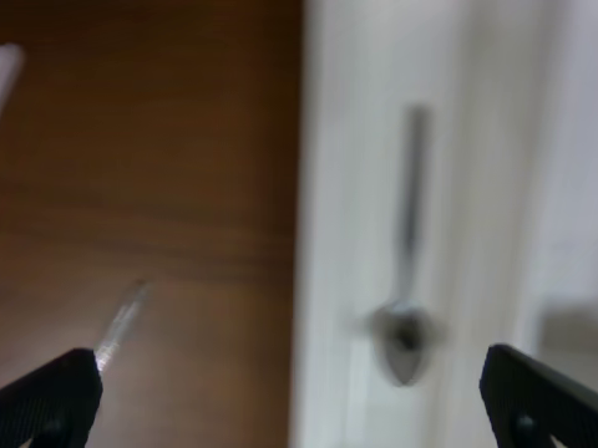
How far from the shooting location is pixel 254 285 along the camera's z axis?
0.778 ft

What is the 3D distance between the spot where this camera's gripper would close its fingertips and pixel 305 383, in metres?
0.157

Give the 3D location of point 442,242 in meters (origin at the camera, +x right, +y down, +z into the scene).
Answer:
(0.076, 0.010, 0.215)

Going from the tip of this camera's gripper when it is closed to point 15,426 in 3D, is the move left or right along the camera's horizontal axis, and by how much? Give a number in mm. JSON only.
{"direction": "left", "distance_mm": 46}

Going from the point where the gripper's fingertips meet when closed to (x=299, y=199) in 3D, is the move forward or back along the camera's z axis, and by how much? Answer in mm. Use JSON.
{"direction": "forward", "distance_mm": 130}

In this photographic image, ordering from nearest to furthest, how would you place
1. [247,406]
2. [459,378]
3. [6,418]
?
[6,418]
[459,378]
[247,406]

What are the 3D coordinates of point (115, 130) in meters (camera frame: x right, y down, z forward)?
(-0.109, -0.056, 0.237)

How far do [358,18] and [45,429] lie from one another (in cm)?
21.0

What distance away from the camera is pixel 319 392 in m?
0.239

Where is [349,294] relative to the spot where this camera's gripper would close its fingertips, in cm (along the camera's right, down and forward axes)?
(3.0, 0.5, 13.2)

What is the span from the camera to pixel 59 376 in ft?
0.259

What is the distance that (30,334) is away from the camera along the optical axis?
267 millimetres

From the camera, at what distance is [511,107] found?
0.656 feet

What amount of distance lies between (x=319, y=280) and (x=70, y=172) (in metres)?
0.166

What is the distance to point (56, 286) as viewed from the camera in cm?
25.8

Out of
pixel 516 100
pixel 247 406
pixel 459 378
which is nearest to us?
pixel 516 100

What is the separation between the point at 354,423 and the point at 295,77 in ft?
0.657

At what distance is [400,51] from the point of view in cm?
20.5

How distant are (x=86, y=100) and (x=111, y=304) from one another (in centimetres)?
12.6

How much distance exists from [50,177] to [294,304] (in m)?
0.171

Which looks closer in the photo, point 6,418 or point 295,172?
point 6,418

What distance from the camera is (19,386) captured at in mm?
71

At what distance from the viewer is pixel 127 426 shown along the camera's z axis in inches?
10.41

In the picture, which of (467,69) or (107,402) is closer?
(467,69)

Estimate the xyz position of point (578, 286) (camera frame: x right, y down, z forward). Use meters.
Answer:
(0.143, 0.032, 0.207)

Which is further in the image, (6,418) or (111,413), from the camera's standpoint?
(111,413)

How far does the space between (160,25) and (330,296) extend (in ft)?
0.590
